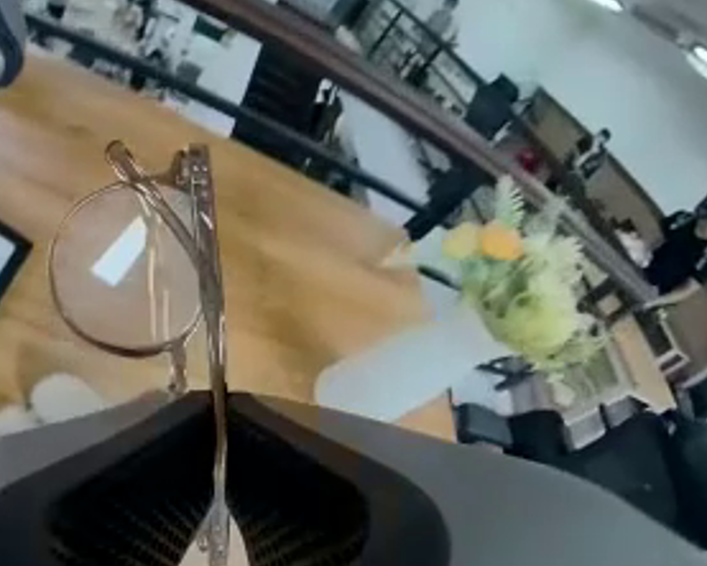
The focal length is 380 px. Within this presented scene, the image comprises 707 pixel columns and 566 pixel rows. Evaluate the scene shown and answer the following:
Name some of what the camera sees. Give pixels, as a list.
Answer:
- glasses (108, 266)

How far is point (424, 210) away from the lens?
1.109 meters

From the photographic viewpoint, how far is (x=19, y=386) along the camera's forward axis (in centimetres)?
29.6

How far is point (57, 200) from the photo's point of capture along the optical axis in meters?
0.401

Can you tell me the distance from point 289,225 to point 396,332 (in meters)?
0.288

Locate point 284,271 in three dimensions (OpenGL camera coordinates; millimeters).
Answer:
(-113, 17, -645)

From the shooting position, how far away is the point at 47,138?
1.368 ft

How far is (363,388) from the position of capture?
19.56 inches

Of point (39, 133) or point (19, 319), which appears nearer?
point (19, 319)

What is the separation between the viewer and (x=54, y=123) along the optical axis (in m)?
0.435

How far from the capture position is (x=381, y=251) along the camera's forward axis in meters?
0.895

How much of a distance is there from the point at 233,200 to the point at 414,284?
466mm

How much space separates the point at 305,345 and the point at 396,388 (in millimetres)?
179

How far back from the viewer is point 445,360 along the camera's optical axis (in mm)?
446

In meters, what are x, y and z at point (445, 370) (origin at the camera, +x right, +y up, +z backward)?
(0.103, -0.098, -0.450)

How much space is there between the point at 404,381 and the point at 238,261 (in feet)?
0.992
